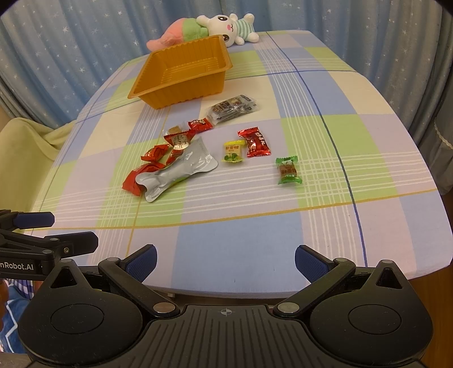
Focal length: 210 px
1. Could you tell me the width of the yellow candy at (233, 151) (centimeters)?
2.5 centimeters
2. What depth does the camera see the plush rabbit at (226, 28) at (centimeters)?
50.4 centimeters
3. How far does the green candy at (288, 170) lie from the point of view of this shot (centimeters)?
25.6 centimeters
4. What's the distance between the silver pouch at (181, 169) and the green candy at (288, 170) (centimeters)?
14.2 centimeters
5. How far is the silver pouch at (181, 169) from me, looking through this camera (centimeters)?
28.5 centimeters
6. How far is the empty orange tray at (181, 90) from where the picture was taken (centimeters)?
37.8 centimeters
